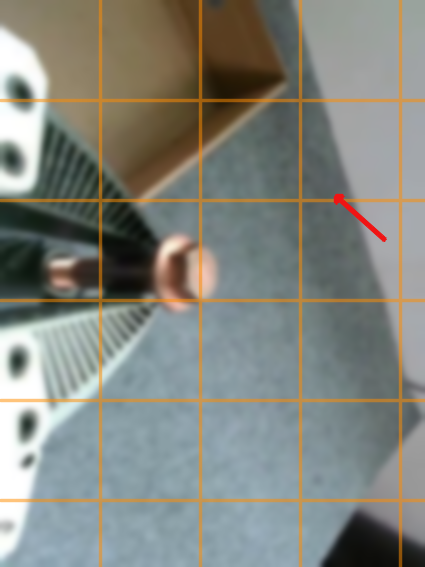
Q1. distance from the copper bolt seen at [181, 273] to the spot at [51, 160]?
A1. About 0.037 meters.

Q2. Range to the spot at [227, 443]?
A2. About 0.358 meters.

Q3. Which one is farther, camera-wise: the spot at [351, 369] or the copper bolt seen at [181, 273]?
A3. The spot at [351, 369].

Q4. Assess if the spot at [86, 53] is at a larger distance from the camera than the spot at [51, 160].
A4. Yes.

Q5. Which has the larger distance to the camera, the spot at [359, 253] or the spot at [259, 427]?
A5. The spot at [359, 253].

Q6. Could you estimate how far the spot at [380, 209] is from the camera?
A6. About 0.422 meters.

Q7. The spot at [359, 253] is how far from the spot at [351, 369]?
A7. About 0.132 meters.

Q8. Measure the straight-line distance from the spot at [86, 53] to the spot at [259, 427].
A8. About 0.332 meters.

